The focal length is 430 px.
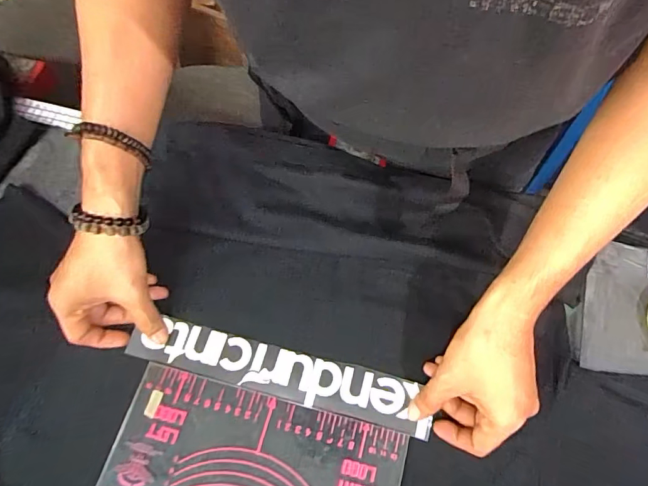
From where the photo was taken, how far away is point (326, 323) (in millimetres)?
439

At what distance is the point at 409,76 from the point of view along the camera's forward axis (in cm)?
25.7

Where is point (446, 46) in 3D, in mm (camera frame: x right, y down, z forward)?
(65, -104, 226)

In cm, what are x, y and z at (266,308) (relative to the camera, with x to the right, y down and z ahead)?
(-5.9, 6.8, 44.8)

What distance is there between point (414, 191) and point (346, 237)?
3.48 inches

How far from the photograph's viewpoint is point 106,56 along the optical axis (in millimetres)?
358

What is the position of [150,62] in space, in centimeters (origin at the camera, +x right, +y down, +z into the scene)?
(-14.8, -15.4, 37.9)

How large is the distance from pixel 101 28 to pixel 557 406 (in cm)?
51.4

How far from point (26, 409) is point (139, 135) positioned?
28.2cm

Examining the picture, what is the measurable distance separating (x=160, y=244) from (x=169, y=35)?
21.4 centimetres

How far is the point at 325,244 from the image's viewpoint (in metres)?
0.47

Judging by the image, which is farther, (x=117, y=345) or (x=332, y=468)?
(x=117, y=345)

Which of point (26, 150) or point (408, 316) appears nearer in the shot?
point (408, 316)

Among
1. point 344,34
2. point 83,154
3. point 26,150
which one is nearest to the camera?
point 344,34

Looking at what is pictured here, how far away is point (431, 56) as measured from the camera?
23.7cm

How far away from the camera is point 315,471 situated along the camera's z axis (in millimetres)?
382

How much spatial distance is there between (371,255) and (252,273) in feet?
0.42

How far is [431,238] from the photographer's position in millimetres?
449

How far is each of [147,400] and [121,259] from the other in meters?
0.14

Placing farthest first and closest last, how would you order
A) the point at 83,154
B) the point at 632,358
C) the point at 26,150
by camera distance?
the point at 26,150 > the point at 632,358 > the point at 83,154

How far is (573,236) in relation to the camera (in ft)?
0.98

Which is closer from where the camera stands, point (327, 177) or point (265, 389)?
point (265, 389)

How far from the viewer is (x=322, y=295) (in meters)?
0.45
